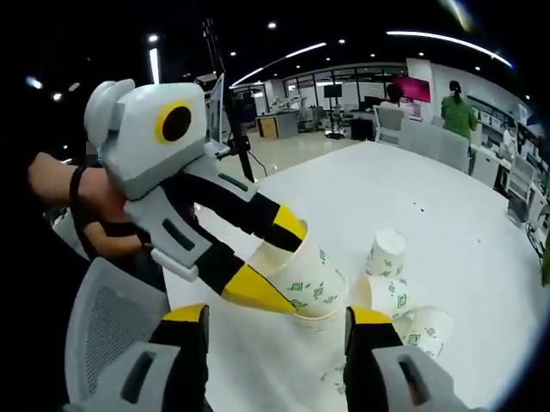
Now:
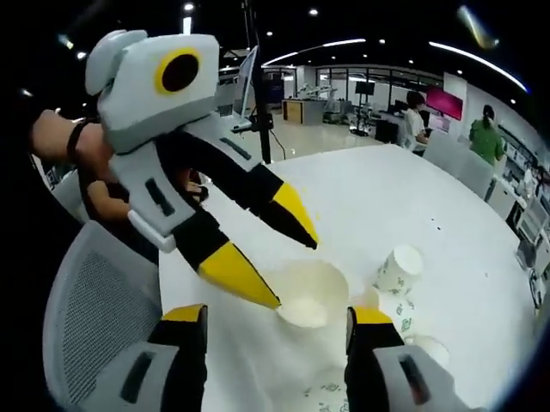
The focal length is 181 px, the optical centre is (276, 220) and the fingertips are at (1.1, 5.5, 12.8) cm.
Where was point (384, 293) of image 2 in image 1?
[375, 277]
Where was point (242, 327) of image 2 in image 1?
[251, 326]
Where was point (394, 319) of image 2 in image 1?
[390, 305]
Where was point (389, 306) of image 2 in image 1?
[381, 287]
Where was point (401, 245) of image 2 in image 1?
[383, 230]
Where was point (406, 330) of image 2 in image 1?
[403, 306]
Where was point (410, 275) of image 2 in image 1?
[396, 255]
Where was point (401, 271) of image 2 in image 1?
[387, 254]
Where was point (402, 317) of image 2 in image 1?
[396, 294]
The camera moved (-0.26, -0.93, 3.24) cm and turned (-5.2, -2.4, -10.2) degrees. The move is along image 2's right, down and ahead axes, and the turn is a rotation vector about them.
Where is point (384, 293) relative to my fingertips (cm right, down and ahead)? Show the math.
Same point in image 1: (375, 277)
Lens distortion: too large to triangulate
Depth ≈ 17.2 cm
Right of the camera ≈ 12.7 cm
Down from the camera ≈ 8.5 cm
Offset = (right, down, depth) - fingertips = (12.7, 8.5, 17.2) - (1.1, 5.5, 12.8) = (11.6, 3.0, 4.4) cm
If I closed now, would that point be between the fingertips? no
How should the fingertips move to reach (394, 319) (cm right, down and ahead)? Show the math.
Same point in image 1: (390, 305)
Lens distortion: too large to triangulate
Depth ≈ 14.5 cm
Right of the camera ≈ 13.1 cm
Down from the camera ≈ 11.0 cm
Offset = (right, down, depth) - fingertips = (13.1, 11.0, 14.5) - (1.1, 5.5, 12.8) = (12.0, 5.5, 1.7) cm
If I closed now, would that point be between the fingertips? no
